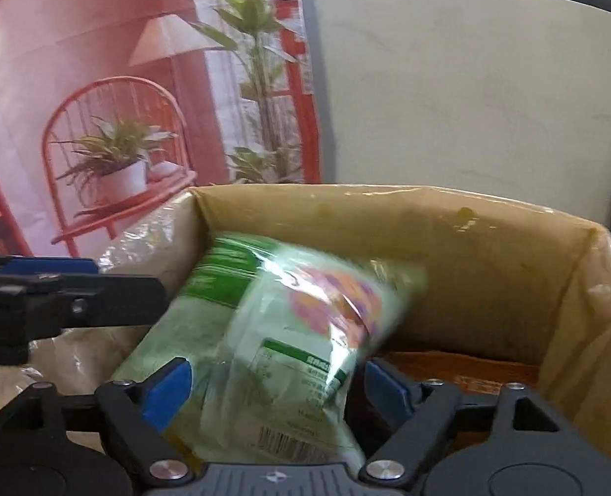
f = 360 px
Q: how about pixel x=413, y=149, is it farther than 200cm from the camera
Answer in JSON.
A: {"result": false}
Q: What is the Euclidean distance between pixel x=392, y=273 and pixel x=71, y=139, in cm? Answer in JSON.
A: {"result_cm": 87.0}
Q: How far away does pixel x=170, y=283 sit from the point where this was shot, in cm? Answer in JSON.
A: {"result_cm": 23.7}
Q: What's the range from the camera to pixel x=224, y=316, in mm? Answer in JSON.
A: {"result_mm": 161}
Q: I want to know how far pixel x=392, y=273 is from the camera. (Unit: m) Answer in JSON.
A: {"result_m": 0.220}
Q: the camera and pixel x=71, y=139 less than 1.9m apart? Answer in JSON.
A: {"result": true}
